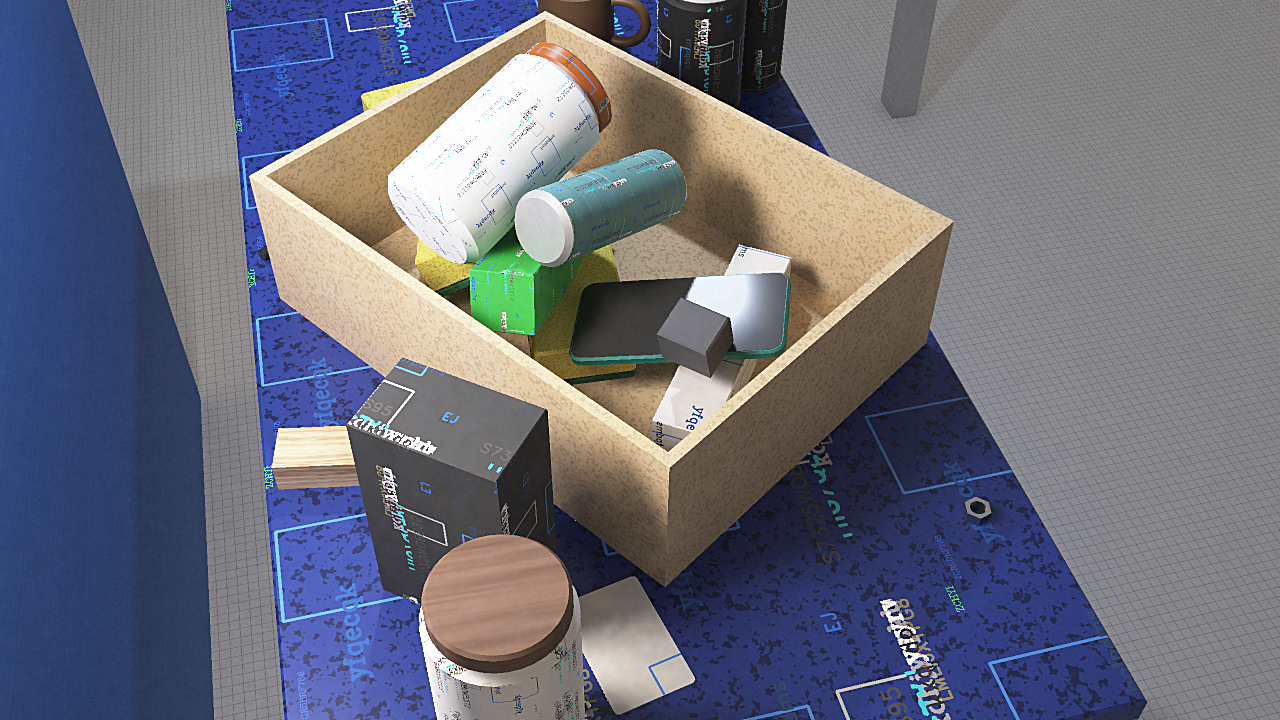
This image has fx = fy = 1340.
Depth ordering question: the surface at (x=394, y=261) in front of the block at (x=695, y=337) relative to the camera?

Nope

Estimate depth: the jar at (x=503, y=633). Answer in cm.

Approximately 65.9 cm

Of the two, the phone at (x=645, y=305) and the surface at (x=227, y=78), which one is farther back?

The surface at (x=227, y=78)

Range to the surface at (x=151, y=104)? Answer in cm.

Approximately 270.5 cm

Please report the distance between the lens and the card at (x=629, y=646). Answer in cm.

Approximately 82.9 cm

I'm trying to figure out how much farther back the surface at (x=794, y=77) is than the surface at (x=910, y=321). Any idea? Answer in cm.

Approximately 182.4 cm

